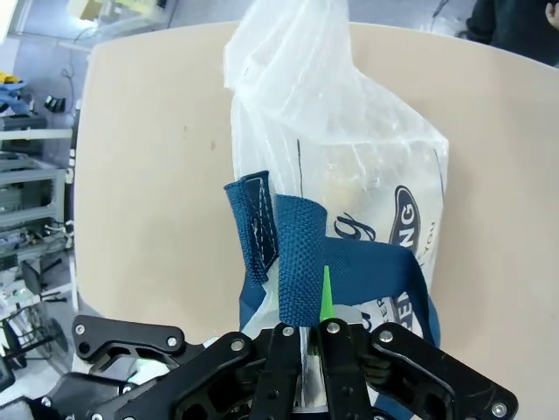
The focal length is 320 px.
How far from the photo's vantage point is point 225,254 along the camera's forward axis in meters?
0.460

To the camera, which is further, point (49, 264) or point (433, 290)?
point (49, 264)

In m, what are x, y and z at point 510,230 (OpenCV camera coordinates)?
(0.273, 0.015, 0.306)

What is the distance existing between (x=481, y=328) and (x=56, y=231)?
264.0 cm

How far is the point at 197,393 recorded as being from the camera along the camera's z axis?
81 millimetres

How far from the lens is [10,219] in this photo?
5.503 ft

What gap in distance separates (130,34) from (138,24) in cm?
16.0

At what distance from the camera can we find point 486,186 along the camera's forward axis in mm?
312

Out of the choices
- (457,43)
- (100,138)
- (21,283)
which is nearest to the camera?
(457,43)

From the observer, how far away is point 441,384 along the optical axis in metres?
0.074

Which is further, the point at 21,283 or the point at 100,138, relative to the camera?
the point at 21,283

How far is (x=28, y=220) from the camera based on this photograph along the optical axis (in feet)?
6.064

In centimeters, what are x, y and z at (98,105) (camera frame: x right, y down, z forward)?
(-36.5, -22.4, 53.2)

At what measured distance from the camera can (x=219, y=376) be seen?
0.289 feet

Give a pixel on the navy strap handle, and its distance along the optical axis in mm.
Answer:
[298,263], 108 mm

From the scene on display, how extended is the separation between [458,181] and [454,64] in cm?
14.1

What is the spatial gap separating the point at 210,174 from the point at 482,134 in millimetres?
368

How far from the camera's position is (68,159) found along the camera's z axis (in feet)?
6.720
